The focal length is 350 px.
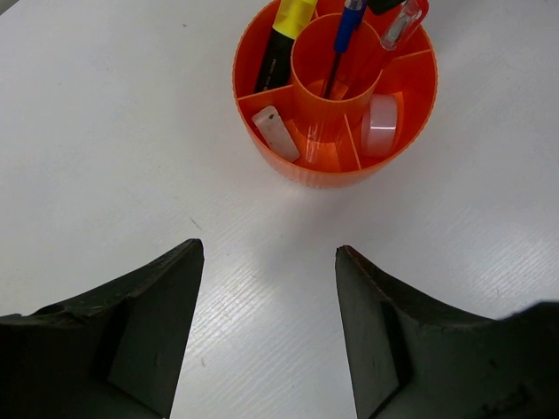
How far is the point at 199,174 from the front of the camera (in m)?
0.346

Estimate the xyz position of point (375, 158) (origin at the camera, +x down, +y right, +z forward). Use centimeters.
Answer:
(-4.2, 7.9, 28.7)

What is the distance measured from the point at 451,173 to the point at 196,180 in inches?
9.81

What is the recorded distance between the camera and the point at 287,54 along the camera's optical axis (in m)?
0.272

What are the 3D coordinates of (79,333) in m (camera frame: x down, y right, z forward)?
(0.022, -0.035, 0.061)

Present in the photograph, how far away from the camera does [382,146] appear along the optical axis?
0.273 m

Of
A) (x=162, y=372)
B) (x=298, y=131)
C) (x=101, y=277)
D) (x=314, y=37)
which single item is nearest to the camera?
(x=162, y=372)

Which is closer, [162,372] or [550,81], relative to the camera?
[162,372]

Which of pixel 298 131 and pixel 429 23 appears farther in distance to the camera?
pixel 429 23

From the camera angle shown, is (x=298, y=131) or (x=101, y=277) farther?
(x=101, y=277)

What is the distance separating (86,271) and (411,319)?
0.353m

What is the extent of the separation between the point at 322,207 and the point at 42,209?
0.284 m

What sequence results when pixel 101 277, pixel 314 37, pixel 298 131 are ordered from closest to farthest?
pixel 314 37, pixel 298 131, pixel 101 277

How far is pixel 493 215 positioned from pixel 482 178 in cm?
3.7

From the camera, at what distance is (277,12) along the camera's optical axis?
0.261m

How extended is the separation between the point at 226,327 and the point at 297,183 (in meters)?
0.154

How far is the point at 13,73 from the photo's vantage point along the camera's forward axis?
367 mm

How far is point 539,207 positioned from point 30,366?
15.62 inches

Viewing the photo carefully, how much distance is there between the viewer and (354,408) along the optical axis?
31.8 cm

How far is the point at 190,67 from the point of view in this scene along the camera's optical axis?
0.358 m

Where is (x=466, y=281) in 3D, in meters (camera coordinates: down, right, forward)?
(0.067, 0.176, 0.324)

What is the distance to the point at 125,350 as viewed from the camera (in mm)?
79

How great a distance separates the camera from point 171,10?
14.37 inches
